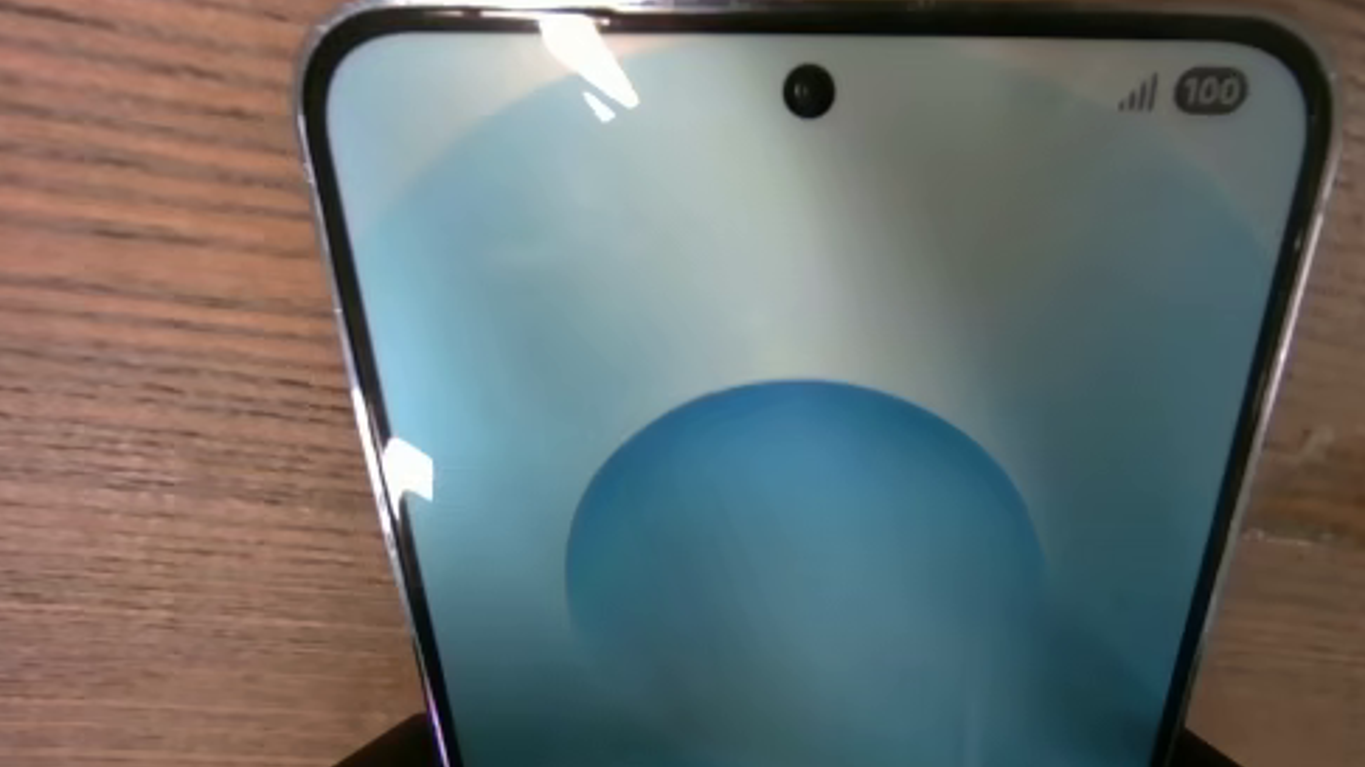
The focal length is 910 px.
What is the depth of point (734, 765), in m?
0.080
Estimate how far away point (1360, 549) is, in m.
0.123
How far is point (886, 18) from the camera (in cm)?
5.6
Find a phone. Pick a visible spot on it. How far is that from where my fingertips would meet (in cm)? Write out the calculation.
Where the fingertips would meet: at (796, 766), depth ≈ 9.5 cm
Phone: at (818, 273), depth ≈ 6.2 cm
Forward = object depth - fingertip depth = 6.2 - 9.5 = -3.3 cm
Right of the fingertips ≈ 0.2 cm
Down from the fingertips ≈ -4.5 cm
Straight-line distance = sqrt(forward^2 + right^2 + down^2) = sqrt((-3.3)^2 + 0.2^2 + (-4.5)^2) = 5.6 cm
